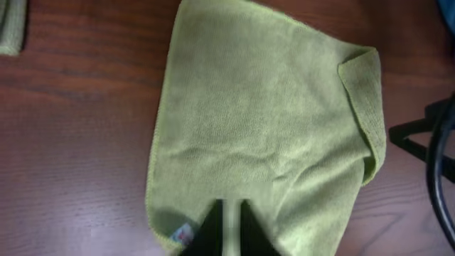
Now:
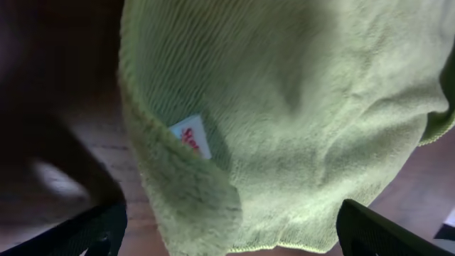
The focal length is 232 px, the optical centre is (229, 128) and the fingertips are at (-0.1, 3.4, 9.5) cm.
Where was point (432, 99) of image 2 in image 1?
[349, 154]
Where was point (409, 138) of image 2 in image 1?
[347, 183]
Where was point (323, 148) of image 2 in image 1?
[274, 213]
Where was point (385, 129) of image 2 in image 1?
[325, 183]
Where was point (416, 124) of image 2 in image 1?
[353, 170]
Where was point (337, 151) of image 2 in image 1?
[285, 212]
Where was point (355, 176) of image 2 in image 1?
[302, 223]
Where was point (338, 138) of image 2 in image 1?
[284, 203]
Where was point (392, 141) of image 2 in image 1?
[330, 191]
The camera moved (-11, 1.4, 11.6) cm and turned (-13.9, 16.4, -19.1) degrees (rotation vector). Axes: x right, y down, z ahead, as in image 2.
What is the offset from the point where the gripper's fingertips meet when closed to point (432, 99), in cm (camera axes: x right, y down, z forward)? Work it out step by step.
Match in image 1: (349, 154)
Lens distortion: small
Corrected for the turn = (349, 154) rotated by (13.9, -16.4, 19.1) degrees = (269, 122)
Shift in x = 269 - 432 = -163 px
Pixels from centre = 269 - 229 = 40 px
Depth = (focal length × move right - pixels from centre × move ahead) / shift = (232 × (-11) - 40 × 11.6) / (-163) = (-2552 - 464) / (-163) = -3016 / (-163) = 18.5 cm
Right of the camera ≈ 16.5 cm
Down from the camera ≈ -2.3 cm
Offset = (right, down, depth) - fingertips = (16.5, -2.3, 18.5) - (-0.1, 3.4, 9.5) = (16.6, -5.7, 9.0) cm
Between the fingers? no
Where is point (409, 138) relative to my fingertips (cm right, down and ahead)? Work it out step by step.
Match in image 1: (347, 183)
Lens distortion: small
Corrected for the turn = (347, 183) rotated by (13.9, -16.4, 19.1) degrees = (258, 145)
Shift in x = 258 - 409 = -151 px
Pixels from centre = 258 - 229 = 29 px
Depth = (focal length × move right - pixels from centre × move ahead) / shift = (232 × (-11) - 29 × 11.6) / (-151) = (-2552 - 336.4) / (-151) = -2888.4 / (-151) = 19.1 cm
Right of the camera ≈ 15.1 cm
Down from the camera ≈ 0.8 cm
Offset = (right, down, depth) - fingertips = (15.1, 0.8, 19.1) - (-0.1, 3.4, 9.5) = (15.2, -2.6, 9.6) cm
Between the fingers? no
